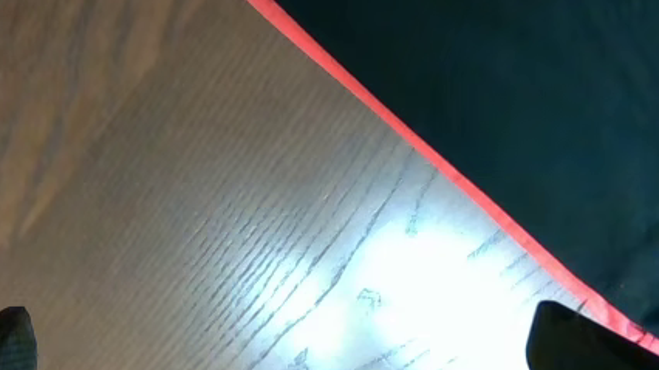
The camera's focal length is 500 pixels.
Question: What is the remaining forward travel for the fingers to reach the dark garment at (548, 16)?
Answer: 0.199 meters

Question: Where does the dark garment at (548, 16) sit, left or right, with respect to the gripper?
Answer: Right

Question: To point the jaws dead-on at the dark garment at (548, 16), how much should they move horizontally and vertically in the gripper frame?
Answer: 0.141 meters to the right, then 0.032 meters up

